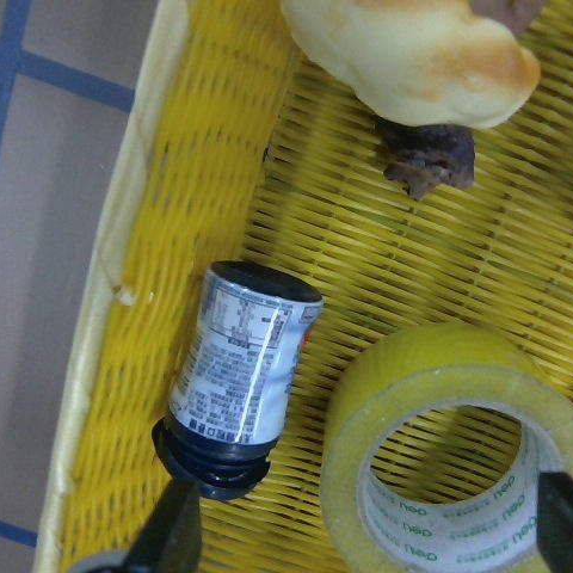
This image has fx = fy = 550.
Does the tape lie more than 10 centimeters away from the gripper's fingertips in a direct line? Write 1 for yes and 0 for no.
0
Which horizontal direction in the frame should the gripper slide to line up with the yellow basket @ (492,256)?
right
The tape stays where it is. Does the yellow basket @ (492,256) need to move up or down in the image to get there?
down
